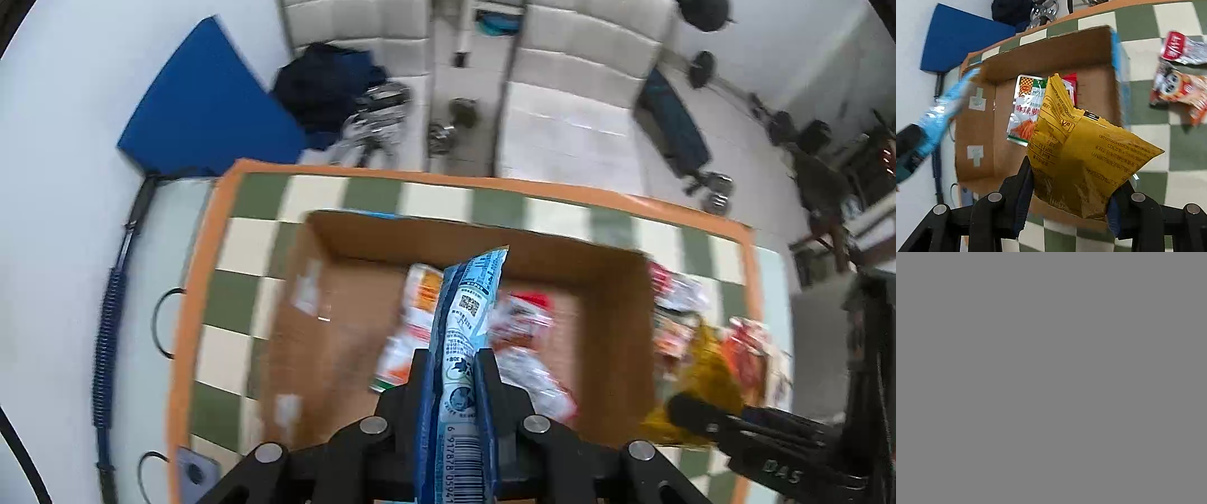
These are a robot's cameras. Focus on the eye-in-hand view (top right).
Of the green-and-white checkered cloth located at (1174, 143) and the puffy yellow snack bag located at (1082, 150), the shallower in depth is the puffy yellow snack bag.
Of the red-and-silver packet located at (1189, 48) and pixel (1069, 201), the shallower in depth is pixel (1069, 201).
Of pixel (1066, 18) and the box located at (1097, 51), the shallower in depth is the box located at (1097, 51).
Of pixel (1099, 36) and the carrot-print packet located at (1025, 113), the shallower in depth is pixel (1099, 36).
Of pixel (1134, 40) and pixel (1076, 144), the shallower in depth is pixel (1076, 144).
